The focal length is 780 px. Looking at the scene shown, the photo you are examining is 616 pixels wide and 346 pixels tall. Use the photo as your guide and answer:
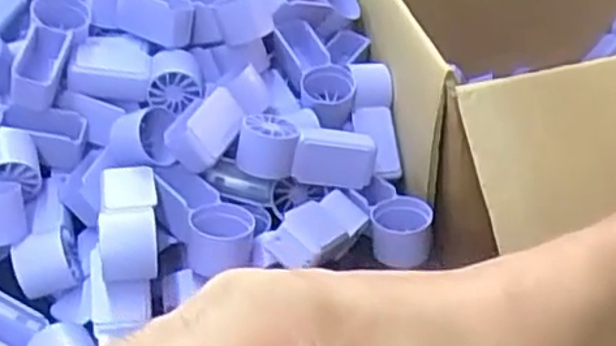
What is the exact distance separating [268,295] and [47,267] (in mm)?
323

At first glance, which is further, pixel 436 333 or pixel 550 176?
pixel 550 176

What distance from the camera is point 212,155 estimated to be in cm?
49.4

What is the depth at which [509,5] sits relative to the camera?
1065mm

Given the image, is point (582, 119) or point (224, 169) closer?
point (582, 119)

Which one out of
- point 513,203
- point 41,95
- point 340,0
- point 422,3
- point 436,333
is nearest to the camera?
point 436,333

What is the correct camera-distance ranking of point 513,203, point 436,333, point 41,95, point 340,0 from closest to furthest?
point 436,333 → point 513,203 → point 41,95 → point 340,0

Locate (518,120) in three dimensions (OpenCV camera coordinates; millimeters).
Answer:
(124, -31, 456)

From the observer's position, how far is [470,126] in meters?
0.450

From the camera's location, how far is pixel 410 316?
0.189 m

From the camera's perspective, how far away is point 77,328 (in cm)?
45.0

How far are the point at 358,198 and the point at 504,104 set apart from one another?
119 millimetres

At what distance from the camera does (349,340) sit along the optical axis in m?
0.178

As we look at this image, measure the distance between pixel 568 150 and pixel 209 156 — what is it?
8.64 inches

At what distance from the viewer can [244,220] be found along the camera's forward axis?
19.09 inches

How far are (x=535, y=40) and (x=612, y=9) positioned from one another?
0.113m

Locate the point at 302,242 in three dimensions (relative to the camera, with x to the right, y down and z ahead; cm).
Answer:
(-0.3, 4.0, 44.6)

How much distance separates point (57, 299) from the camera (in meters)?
0.480

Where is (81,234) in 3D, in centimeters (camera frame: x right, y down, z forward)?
(-15.1, 4.1, 51.8)

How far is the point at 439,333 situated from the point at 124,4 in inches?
17.68

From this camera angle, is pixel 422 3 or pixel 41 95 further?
pixel 422 3

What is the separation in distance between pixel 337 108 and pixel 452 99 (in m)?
0.103

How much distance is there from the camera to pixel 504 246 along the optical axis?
0.451 metres
